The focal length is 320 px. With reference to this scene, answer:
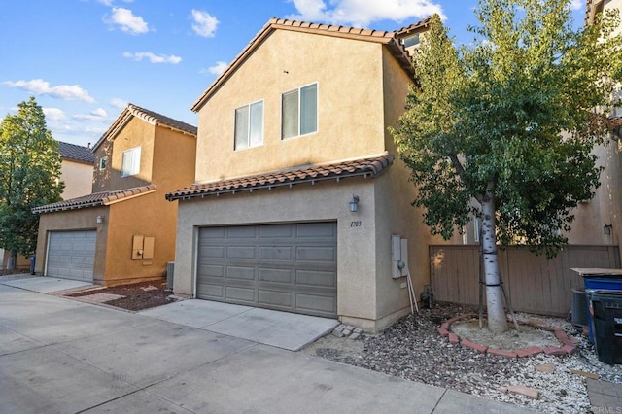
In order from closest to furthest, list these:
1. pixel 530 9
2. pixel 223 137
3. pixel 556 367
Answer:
pixel 556 367
pixel 530 9
pixel 223 137

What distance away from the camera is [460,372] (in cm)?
483

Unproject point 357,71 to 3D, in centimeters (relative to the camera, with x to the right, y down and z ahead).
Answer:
(117, -342, 811)

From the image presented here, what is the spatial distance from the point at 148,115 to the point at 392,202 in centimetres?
1262

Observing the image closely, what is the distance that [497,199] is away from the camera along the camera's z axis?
6.94 meters

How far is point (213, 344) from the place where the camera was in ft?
19.9

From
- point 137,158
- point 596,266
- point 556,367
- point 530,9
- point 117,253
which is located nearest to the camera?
point 556,367

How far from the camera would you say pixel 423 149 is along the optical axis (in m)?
6.78

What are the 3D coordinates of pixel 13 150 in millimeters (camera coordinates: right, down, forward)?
(-15500, -2958, 16719)

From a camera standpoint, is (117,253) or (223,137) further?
(117,253)

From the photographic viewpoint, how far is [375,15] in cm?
991

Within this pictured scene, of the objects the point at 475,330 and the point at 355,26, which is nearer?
the point at 475,330

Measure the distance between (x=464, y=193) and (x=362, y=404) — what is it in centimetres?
471

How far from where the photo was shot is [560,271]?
763 centimetres

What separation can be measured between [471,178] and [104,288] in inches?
505

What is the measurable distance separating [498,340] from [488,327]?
0.56m

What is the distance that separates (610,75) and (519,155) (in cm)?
262

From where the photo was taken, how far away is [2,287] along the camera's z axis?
1295 centimetres

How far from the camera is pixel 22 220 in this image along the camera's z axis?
16703 mm

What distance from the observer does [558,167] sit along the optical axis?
19.4 feet

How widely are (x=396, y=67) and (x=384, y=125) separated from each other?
2.15m

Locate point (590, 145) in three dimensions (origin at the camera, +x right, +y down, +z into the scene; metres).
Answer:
(5.59, -1.23, 6.43)
